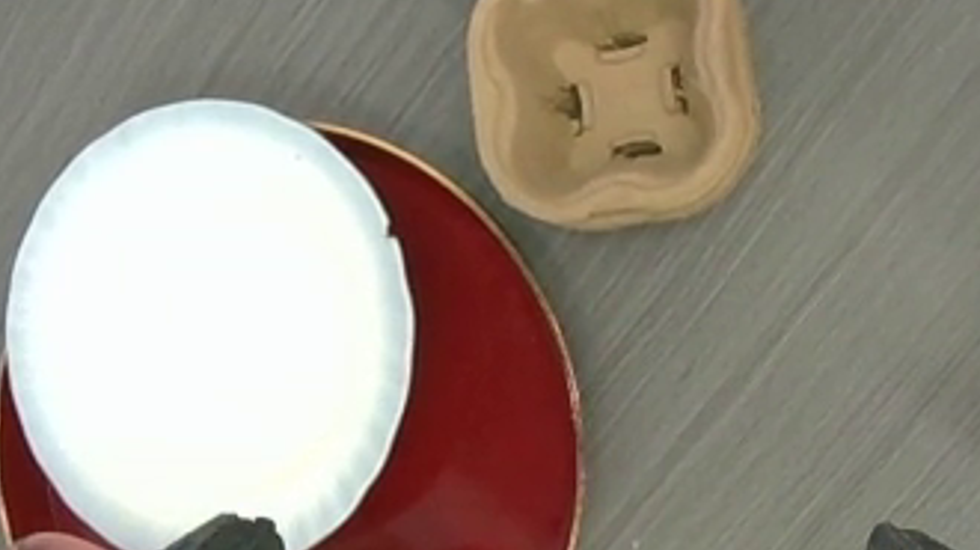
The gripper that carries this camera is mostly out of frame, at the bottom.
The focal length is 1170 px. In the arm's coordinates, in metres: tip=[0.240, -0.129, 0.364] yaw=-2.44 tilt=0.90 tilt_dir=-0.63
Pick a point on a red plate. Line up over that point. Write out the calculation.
Red plate: pixel (464, 524)
Where the gripper would land: (820, 430)
Error right in the image ≈ -0.157 m
Error up in the image ≈ -0.043 m
Image right, in the arm's axes = (cos(yaw), sin(yaw)) = (cos(-2.44), sin(-2.44)) = (-0.764, -0.645)
Image up, in the arm's axes = (-sin(yaw), cos(yaw)) = (0.645, -0.764)
Move = error right × image right + error up × image up = -0.157 × (-0.764, -0.645) + (-0.043) × (0.645, -0.764) = (0.092, 0.134) m
New position = tip + move = (0.240, -0.129) + (0.092, 0.134) = (0.332, 0.005) m
Length of the move = √(0.092² + 0.134²) = 0.163 m
Already lined up (within 0.02 m)? 0.163 ≥ 0.02, so no
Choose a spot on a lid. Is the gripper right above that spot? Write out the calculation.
Lid: pixel (209, 301)
Where the gripper would land: (820, 430)
Error right in the image ≈ -0.275 m
Error up in the image ≈ 0.057 m
Image right, in the arm's axes = (cos(yaw), sin(yaw)) = (cos(-2.44), sin(-2.44)) = (-0.764, -0.645)
Image up, in the arm's axes = (-sin(yaw), cos(yaw)) = (0.645, -0.764)
Move = error right × image right + error up × image up = -0.275 × (-0.764, -0.645) + 0.057 × (0.645, -0.764) = (0.247, 0.134) m
New position = tip + move = (0.240, -0.129) + (0.247, 0.134) = (0.487, 0.005) m
Length of the move = √(0.247² + 0.134²) = 0.281 m
Lined up (within 0.02 m)? 0.281 ≥ 0.02, so no
